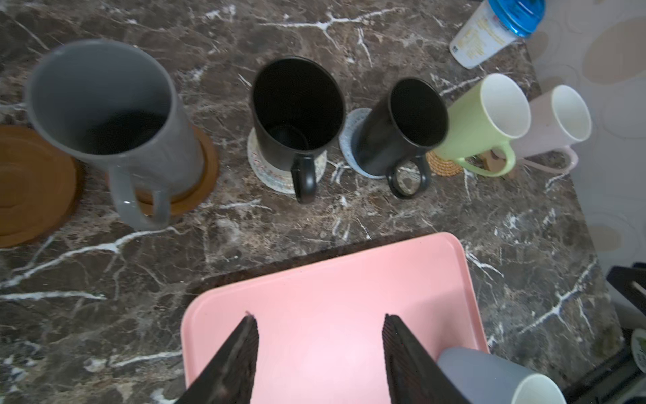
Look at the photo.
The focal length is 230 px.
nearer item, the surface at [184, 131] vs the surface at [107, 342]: the surface at [184, 131]
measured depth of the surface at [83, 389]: 8.2 in
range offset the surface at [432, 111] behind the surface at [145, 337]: 1.8 in
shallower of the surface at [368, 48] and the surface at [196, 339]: the surface at [196, 339]
